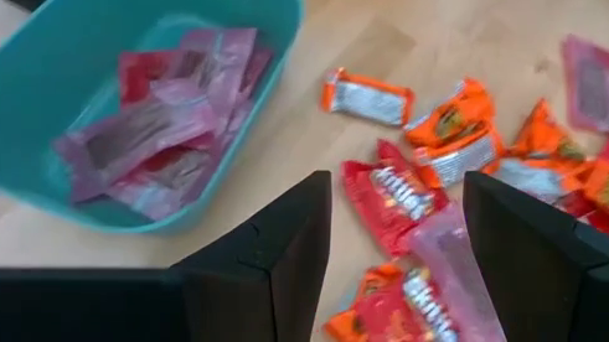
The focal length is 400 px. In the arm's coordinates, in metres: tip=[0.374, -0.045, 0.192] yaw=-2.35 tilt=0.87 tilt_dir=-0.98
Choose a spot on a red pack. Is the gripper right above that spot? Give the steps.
Red pack: at (391, 193)
Where the gripper would land: (316, 281)
Offset right in the image ~ 0.053 m
Offset up in the image ~ 0.062 m
Image right, in the arm's axes = (cos(yaw), sin(yaw)) = (cos(-2.35), sin(-2.35)) = (-0.703, -0.711)
Image up, in the arm's axes = (-sin(yaw), cos(yaw)) = (0.711, -0.703)
Move = offset right * image right + offset up * image up = 0.053 * (-0.703, -0.711) + 0.062 * (0.711, -0.703) = (0.007, -0.081) m
Goal = tip + move = (0.374, -0.045) + (0.007, -0.081) = (0.381, -0.126) m
Length of the move = sqrt(0.007**2 + (-0.081)**2) = 0.081 m
Lined up (within 0.02 m)? 0.081 >= 0.02, so no
